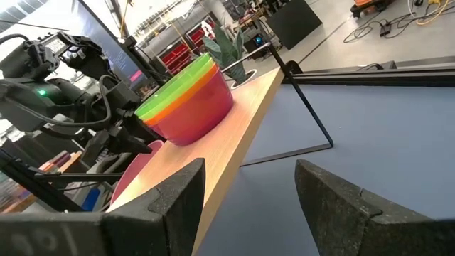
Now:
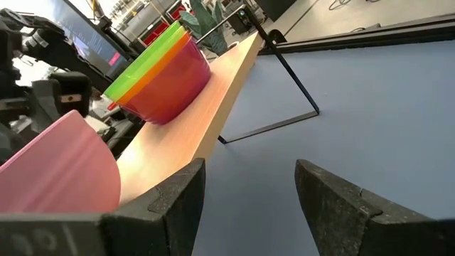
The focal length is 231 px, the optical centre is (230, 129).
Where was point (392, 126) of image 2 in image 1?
[405, 166]
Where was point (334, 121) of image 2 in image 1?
[348, 156]
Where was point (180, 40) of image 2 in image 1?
[209, 71]
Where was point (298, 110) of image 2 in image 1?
[311, 142]
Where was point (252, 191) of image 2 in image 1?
[263, 218]
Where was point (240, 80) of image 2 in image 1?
[262, 112]
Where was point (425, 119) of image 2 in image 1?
[439, 162]
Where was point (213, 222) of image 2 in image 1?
[222, 246]
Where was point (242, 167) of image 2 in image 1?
[254, 193]
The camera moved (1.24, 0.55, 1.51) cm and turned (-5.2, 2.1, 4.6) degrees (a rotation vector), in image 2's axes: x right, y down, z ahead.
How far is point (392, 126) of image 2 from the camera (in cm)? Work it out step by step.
Same point in image 1: (405, 166)
Lens distortion: small
Corrected for the turn = (405, 166) rotated by (5.2, -2.1, -4.6) degrees = (392, 131)
Disparity in y = 131 - 126 = 5 px, too small to triangulate
Estimated depth ~ 23.5 cm
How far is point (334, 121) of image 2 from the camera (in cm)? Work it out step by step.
Same point in image 1: (348, 156)
Lens distortion: small
Corrected for the turn = (348, 156) rotated by (5.2, -2.1, -4.6) degrees = (338, 126)
Disparity in y = 126 - 121 = 5 px, too small to triangulate
Estimated depth ~ 29.7 cm
